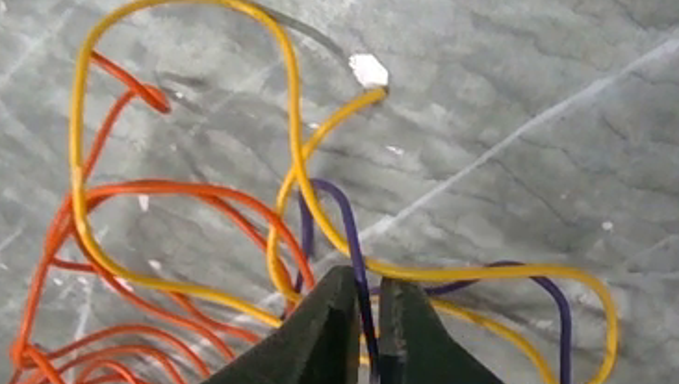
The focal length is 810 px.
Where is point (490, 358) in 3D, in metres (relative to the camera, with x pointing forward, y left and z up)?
(0.180, -0.034, -0.038)

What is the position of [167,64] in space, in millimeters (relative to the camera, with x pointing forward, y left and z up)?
(173, 36, 27)

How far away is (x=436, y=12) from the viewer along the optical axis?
0.15 metres

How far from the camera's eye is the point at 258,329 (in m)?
0.20

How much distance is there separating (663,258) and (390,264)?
5.7cm

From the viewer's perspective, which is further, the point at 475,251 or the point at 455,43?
the point at 475,251

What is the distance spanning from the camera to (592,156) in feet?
0.49

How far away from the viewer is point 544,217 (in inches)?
6.25

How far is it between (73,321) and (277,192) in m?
0.08

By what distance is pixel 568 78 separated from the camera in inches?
5.65

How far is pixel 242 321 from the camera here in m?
0.20

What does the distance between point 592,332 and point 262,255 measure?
0.08 metres

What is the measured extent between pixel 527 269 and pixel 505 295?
1.1 centimetres

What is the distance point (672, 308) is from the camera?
158mm

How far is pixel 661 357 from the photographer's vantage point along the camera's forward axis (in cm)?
16.5

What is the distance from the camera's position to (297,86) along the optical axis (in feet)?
0.51

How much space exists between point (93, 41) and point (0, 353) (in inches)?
4.71

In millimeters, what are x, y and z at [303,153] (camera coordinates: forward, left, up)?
(165, 7, 8)

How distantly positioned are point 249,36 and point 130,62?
0.03m
